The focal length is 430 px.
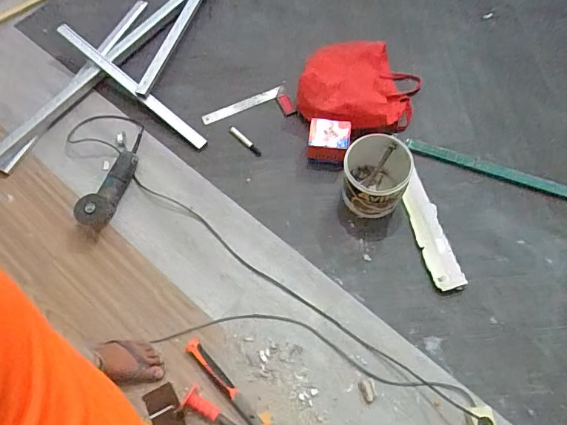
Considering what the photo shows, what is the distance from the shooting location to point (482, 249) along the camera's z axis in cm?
123.0

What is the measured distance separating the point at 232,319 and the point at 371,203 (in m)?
0.495

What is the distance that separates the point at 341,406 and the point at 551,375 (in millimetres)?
530

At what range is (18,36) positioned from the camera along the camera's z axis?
158.2 centimetres

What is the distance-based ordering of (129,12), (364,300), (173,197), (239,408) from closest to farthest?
1. (239,408)
2. (364,300)
3. (173,197)
4. (129,12)

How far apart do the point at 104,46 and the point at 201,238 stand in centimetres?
78.5

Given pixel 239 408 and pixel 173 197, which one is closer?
pixel 239 408

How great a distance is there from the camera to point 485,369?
3.640ft

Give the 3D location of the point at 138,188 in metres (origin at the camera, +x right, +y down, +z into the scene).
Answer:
(-0.450, -0.074, 1.344)

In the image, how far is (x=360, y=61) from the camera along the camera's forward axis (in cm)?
140.4

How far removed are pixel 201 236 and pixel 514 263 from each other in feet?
2.934

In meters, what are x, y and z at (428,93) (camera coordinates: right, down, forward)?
(0.484, -0.395, 1.445)

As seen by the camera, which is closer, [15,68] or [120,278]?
[120,278]

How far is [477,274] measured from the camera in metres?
1.205

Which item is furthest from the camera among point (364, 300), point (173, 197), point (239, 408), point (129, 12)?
point (129, 12)

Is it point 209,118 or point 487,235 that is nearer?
point 487,235

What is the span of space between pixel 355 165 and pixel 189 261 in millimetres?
562

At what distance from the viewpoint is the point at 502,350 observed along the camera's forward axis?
112.3cm

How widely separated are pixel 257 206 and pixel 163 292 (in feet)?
1.212

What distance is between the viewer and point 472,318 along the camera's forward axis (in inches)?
45.81

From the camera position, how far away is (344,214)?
4.205 feet

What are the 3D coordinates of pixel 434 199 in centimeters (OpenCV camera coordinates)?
(44.4, -3.8, 127.5)

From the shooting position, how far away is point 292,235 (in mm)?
1287
